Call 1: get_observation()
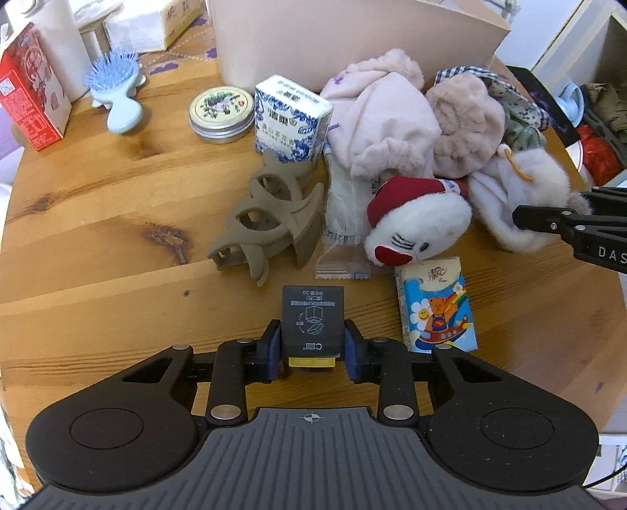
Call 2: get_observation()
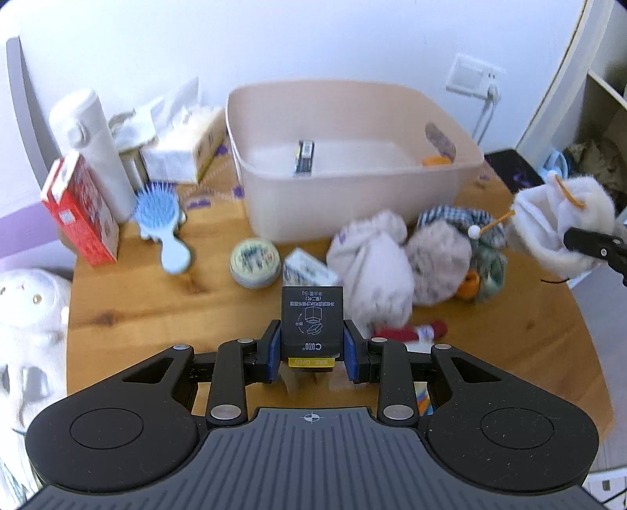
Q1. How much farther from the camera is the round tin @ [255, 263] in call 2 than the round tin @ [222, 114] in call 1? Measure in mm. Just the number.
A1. 105

